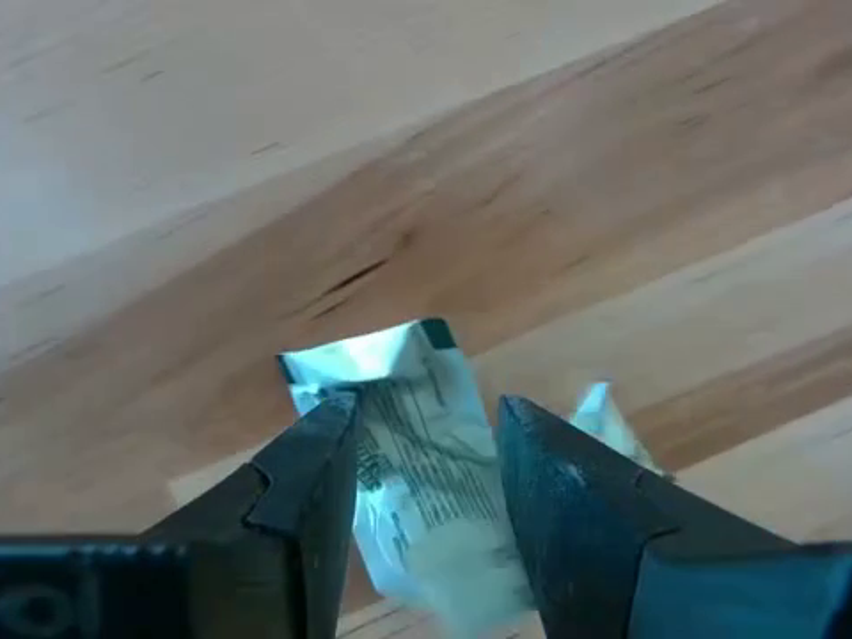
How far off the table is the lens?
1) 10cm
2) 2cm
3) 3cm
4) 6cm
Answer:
1)
